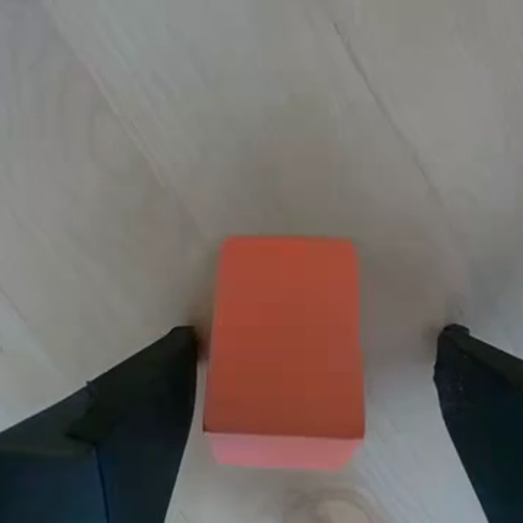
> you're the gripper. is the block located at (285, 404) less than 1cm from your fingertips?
No.
